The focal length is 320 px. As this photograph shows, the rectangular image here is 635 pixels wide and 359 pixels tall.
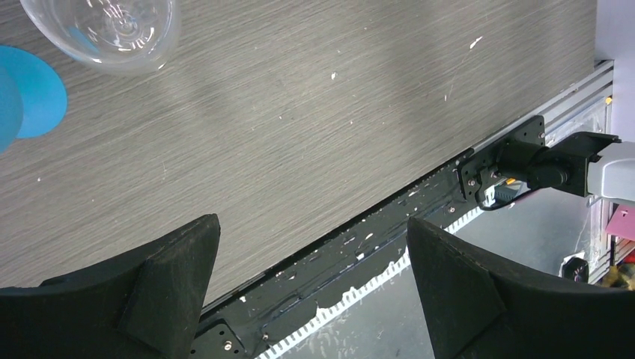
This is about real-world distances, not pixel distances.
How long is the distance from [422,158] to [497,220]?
239 millimetres

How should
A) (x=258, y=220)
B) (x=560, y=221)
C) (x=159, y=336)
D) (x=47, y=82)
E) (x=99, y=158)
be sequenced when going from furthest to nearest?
(x=560, y=221), (x=258, y=220), (x=99, y=158), (x=47, y=82), (x=159, y=336)

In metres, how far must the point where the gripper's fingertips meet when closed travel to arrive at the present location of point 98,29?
0.136

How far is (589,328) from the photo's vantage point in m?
0.052

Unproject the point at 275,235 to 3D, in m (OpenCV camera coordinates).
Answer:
(-0.053, 0.071, 0.414)

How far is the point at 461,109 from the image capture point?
486mm

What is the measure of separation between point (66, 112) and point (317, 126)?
251 millimetres

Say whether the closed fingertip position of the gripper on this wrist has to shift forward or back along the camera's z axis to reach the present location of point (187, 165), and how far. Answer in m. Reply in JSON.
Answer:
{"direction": "forward", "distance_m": 0.196}

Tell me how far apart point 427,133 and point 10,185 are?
478 mm

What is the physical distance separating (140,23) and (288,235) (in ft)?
1.007

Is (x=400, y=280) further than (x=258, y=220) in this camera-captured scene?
Yes

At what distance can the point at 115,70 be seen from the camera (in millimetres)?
161

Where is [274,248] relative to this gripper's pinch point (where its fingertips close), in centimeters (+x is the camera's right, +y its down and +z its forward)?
(-5.3, 7.0, 26.9)

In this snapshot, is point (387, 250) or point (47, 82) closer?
point (47, 82)

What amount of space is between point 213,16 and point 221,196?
0.188 metres

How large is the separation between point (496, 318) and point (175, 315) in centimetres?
9.3

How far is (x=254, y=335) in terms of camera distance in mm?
441

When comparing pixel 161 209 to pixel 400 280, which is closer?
pixel 161 209

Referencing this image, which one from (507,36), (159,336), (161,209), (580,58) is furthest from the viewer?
(580,58)

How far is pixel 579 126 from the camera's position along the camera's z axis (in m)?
0.617

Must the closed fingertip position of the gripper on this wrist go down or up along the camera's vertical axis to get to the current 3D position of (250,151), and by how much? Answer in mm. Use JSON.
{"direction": "up", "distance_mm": 51}

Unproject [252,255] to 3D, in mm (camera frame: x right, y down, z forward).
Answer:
(-82, 95, 408)

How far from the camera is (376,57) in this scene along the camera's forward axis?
402 mm

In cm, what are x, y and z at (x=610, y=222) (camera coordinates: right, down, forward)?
(72.7, 10.4, 79.4)

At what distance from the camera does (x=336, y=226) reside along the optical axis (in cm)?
45.0

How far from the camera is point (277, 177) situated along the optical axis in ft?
1.288

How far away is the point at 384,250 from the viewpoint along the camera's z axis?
497 mm
